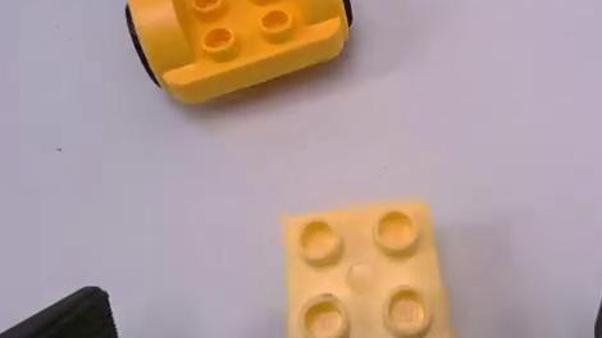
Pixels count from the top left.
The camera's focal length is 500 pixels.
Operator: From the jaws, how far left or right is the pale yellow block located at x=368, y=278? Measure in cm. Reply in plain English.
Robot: That's 0.3 cm to the right.
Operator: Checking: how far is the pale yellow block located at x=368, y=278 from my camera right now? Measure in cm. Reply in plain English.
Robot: Maybe 9.8 cm.
